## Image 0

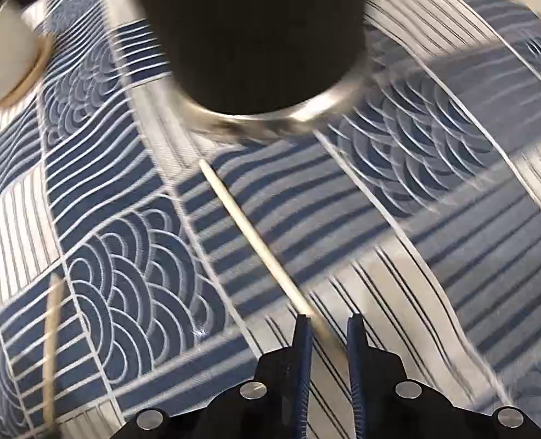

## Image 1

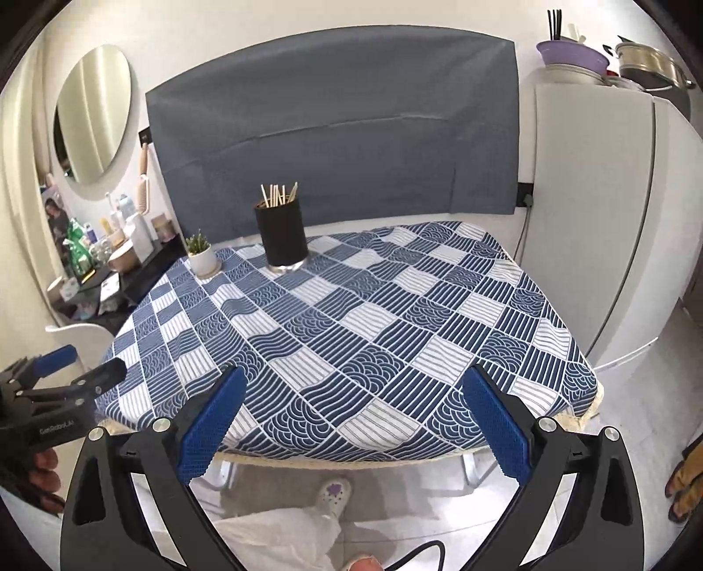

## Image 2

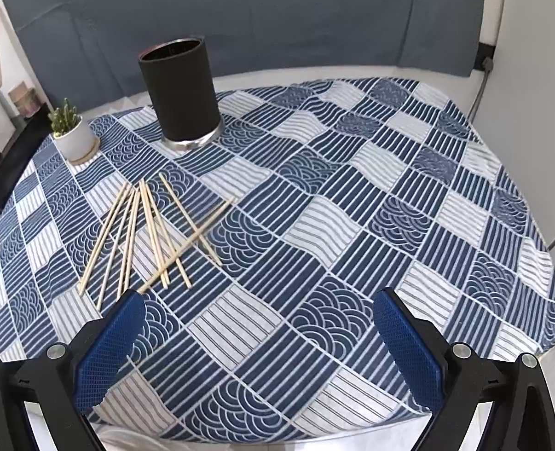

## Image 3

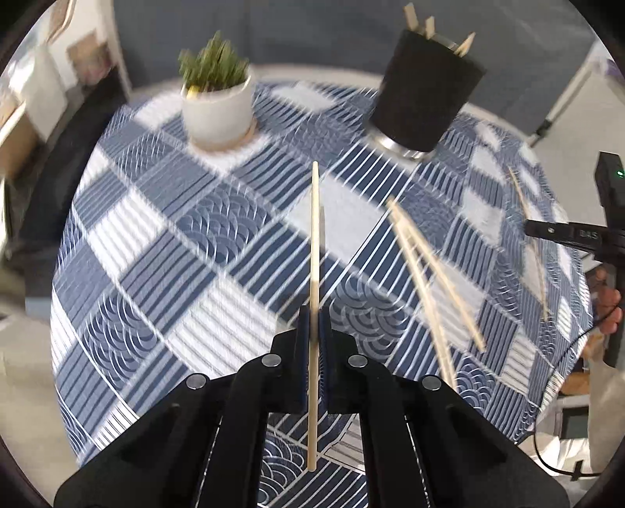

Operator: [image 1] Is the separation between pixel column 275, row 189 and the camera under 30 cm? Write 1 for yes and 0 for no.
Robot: 0
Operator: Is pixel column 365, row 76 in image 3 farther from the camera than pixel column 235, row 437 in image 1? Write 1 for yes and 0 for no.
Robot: 1
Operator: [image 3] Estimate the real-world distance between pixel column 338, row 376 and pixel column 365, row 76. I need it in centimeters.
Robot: 50.5
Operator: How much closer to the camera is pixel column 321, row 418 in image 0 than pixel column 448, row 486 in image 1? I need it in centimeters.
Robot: 63.5
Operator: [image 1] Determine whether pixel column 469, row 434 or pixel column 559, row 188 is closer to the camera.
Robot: pixel column 469, row 434
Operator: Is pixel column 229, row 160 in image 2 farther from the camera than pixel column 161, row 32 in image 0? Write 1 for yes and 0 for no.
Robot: 1
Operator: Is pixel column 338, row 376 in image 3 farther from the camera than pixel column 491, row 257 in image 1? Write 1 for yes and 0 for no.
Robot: 0
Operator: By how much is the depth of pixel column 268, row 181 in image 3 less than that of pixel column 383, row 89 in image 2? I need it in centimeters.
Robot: 28.2
